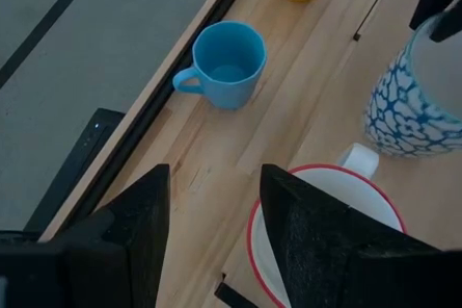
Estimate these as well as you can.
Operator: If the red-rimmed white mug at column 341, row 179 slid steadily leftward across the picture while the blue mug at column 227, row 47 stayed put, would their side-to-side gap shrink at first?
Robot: Yes
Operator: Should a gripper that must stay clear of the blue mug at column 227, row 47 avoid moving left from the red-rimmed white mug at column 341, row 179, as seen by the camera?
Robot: Yes
